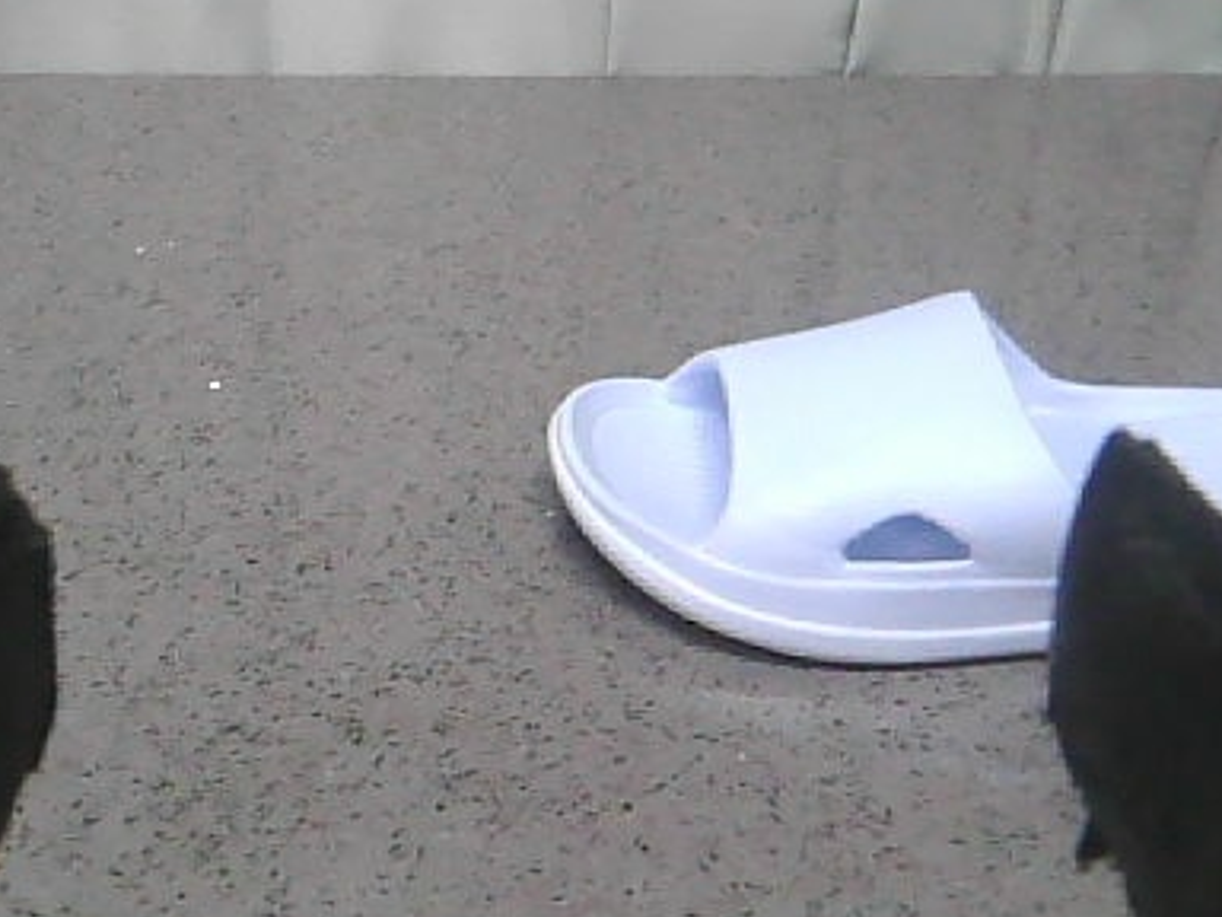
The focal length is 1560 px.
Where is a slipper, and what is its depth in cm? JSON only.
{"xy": [835, 491], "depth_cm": 38.8}
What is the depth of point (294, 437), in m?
0.469
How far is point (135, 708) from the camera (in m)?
0.369
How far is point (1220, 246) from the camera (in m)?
0.599
